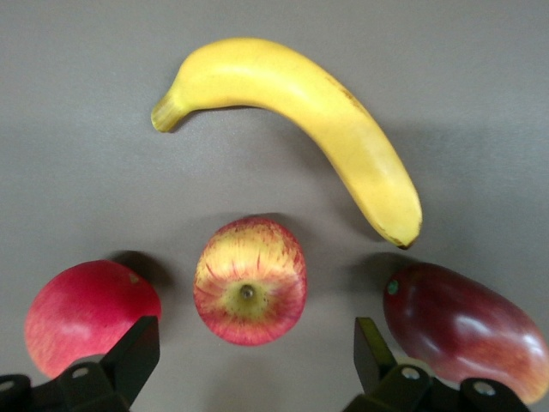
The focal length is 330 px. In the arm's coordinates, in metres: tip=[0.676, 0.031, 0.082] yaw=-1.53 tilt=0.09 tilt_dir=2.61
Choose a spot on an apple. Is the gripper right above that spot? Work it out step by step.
Apple: at (250, 279)
Where the gripper would land: (261, 312)
Error right in the image ~ -0.005 m
Error up in the image ~ 0.020 m
Image right, in the arm's axes = (cos(yaw), sin(yaw)) = (cos(-1.53), sin(-1.53)) = (0.041, -0.999)
Image up, in the arm's axes = (-sin(yaw), cos(yaw)) = (0.999, 0.041)
Move = error right * image right + error up * image up = -0.005 * (0.041, -0.999) + 0.020 * (0.999, 0.041) = (0.020, 0.006) m
Target = tip + move = (0.676, 0.031) + (0.020, 0.006) = (0.696, 0.037) m
Distance to move = sqrt(0.020**2 + 0.006**2) = 0.021 m
Lined up (within 0.02 m)? 0.021 >= 0.02, so no
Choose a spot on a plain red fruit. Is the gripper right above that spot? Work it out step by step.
Plain red fruit: at (88, 314)
Where the gripper would land: (261, 312)
Error right in the image ~ -0.101 m
Error up in the image ~ -0.002 m
Image right, in the arm's axes = (cos(yaw), sin(yaw)) = (cos(-1.53), sin(-1.53)) = (0.041, -0.999)
Image up, in the arm's axes = (-sin(yaw), cos(yaw)) = (0.999, 0.041)
Move = error right * image right + error up * image up = -0.101 * (0.041, -0.999) + (-0.002) * (0.999, 0.041) = (-0.006, 0.101) m
Target = tip + move = (0.676, 0.031) + (-0.006, 0.101) = (0.670, 0.132) m
Distance to move = sqrt((-0.006)**2 + 0.101**2) = 0.101 m
Lined up (within 0.02 m)? 0.101 >= 0.02, so no
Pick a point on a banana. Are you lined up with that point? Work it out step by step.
Banana: at (318, 129)
Where the gripper would land: (261, 312)
Error right in the image ~ 0.035 m
Error up in the image ~ 0.102 m
Image right, in the arm's axes = (cos(yaw), sin(yaw)) = (cos(-1.53), sin(-1.53)) = (0.041, -0.999)
Image up, in the arm's axes = (-sin(yaw), cos(yaw)) = (0.999, 0.041)
Move = error right * image right + error up * image up = 0.035 * (0.041, -0.999) + 0.102 * (0.999, 0.041) = (0.103, -0.031) m
Target = tip + move = (0.676, 0.031) + (0.103, -0.031) = (0.779, 0.000) m
Distance to move = sqrt(0.103**2 + (-0.031)**2) = 0.108 m
Lined up (within 0.02 m)? 0.108 >= 0.02, so no
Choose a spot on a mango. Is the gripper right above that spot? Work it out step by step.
Mango: at (467, 328)
Where the gripper would land: (261, 312)
Error right in the image ~ 0.120 m
Error up in the image ~ -0.014 m
Image right, in the arm's axes = (cos(yaw), sin(yaw)) = (cos(-1.53), sin(-1.53)) = (0.041, -0.999)
Image up, in the arm's axes = (-sin(yaw), cos(yaw)) = (0.999, 0.041)
Move = error right * image right + error up * image up = 0.120 * (0.041, -0.999) + (-0.014) * (0.999, 0.041) = (-0.009, -0.120) m
Target = tip + move = (0.676, 0.031) + (-0.009, -0.120) = (0.667, -0.089) m
Distance to move = sqrt((-0.009)**2 + (-0.120)**2) = 0.120 m
Lined up (within 0.02 m)? 0.120 >= 0.02, so no
